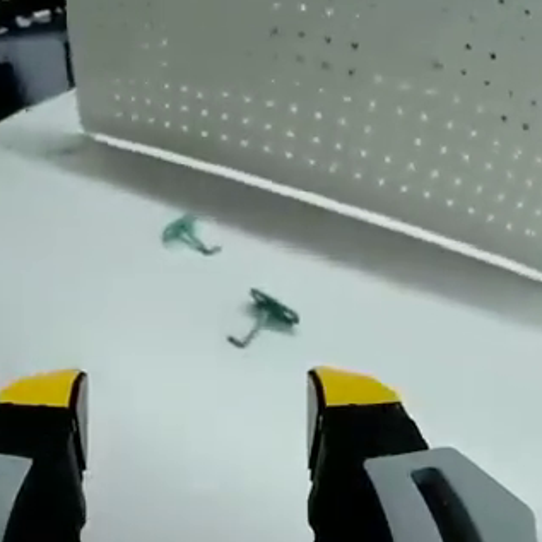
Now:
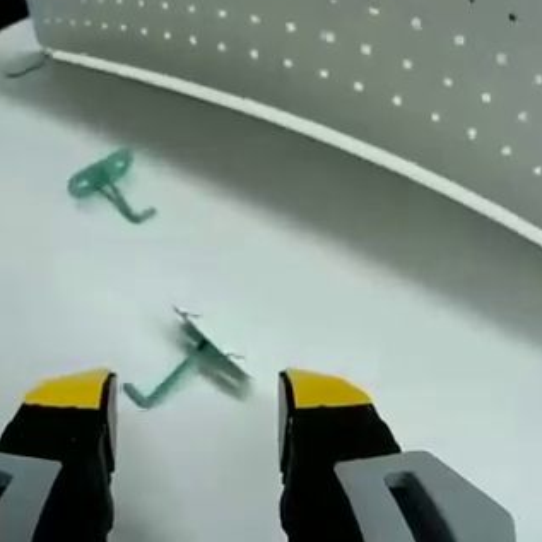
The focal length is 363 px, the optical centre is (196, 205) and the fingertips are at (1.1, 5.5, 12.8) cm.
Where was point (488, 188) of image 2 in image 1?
[439, 226]
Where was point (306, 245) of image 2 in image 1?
[320, 264]
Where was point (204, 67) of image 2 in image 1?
[222, 151]
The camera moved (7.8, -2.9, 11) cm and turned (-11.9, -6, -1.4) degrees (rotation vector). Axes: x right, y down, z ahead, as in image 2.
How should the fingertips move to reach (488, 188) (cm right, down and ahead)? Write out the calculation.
In image 1: (439, 226)
Lens distortion: too large to triangulate
Depth ≈ 17.8 cm
Right of the camera ≈ 18.8 cm
Down from the camera ≈ -1.0 cm
Offset = (right, down, depth) - fingertips = (18.8, -1.0, 17.8) - (1.1, 5.5, 12.8) = (17.7, -6.5, 5.0) cm
Between the fingers? no
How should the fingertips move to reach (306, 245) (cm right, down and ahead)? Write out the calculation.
In image 1: (320, 264)
Lens distortion: small
Without the rotation = (320, 264) rotated by (11.9, 6, 1.4) degrees = (362, 192)
Parallax in x = 362 - 306 = 56 px
Pixels from centre = 362 - 196 = 166 px
Depth = (focal length · move right - pixels from centre · move ahead) / parallax = (363 · 7.8 - 166 · 11) / 56 = (2831.4 - 1826) / 56 = 1005.4 / 56 = 18.0 cm
Right of the camera ≈ 5.6 cm
Down from the camera ≈ 2.1 cm
Offset = (right, down, depth) - fingertips = (5.6, 2.1, 18.0) - (1.1, 5.5, 12.8) = (4.5, -3.4, 5.2) cm
Between the fingers? no
